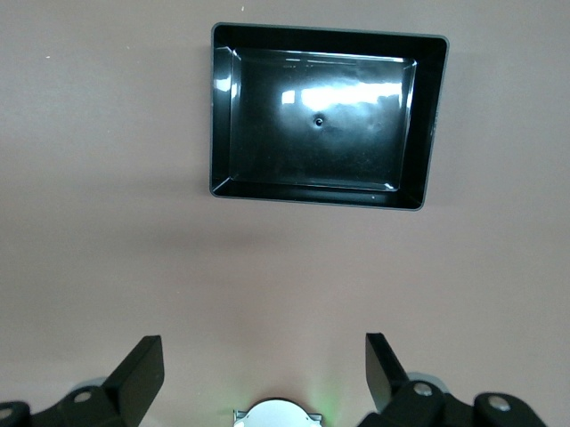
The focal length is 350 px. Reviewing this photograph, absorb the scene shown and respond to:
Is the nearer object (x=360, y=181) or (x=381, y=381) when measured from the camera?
(x=381, y=381)

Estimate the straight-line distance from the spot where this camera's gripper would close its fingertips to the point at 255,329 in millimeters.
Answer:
545

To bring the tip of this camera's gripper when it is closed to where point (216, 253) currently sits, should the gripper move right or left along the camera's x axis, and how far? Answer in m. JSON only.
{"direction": "left", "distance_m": 0.121}

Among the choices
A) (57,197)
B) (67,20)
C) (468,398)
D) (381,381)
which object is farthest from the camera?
(468,398)

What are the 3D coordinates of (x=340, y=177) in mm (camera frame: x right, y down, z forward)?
(94, -66, 608)

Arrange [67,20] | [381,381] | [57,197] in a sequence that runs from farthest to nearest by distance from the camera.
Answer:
[57,197]
[67,20]
[381,381]

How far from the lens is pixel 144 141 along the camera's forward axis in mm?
604

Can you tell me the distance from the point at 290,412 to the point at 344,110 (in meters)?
0.599

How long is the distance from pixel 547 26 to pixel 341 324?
607 mm

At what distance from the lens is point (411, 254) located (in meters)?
0.632

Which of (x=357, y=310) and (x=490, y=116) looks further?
(x=357, y=310)

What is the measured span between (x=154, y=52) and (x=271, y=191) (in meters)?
0.304

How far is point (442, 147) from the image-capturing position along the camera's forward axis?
58.7 cm

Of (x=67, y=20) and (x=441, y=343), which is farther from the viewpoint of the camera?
(x=441, y=343)

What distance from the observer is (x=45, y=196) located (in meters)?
0.632

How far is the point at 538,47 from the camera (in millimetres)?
544

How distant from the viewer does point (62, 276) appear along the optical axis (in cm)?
67.0

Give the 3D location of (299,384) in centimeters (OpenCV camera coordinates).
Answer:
(2.6, 35.0, 70.6)

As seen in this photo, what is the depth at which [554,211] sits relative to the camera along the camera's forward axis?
1.973ft

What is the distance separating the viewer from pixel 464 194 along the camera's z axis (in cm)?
60.3

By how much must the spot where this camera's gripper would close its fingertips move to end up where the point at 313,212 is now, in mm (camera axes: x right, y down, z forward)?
(57, -65, 459)

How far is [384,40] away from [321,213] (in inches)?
11.52

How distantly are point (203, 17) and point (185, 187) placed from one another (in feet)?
0.930

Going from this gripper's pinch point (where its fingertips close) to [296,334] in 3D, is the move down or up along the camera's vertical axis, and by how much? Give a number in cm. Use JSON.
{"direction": "down", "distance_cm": 17.5}

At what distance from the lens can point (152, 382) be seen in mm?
138

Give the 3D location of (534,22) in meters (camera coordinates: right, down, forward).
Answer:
(0.388, -0.302, 0.536)

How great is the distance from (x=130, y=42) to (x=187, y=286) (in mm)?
441
